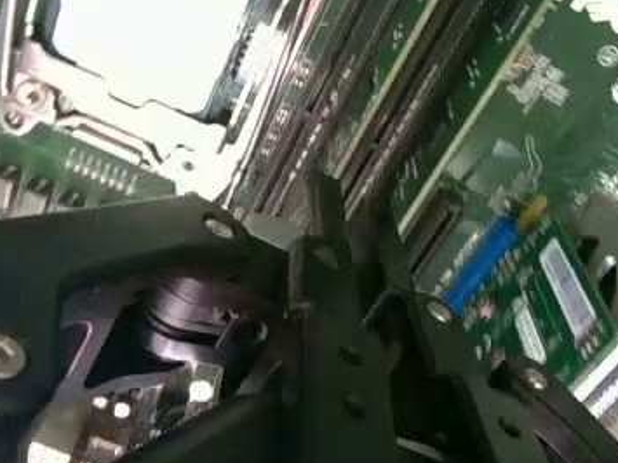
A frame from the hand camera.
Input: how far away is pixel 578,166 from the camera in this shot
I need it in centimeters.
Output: The camera is 19.6 centimeters from pixel 578,166.
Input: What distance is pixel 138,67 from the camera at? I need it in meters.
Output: 0.183 meters or so.
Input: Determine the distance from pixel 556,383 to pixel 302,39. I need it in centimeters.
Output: Estimated: 10.7 centimeters.
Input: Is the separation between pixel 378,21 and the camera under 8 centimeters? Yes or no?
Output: No.
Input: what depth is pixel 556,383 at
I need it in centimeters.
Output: Estimated at 12.5 centimeters.
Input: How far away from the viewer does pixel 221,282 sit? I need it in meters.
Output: About 0.111 meters.
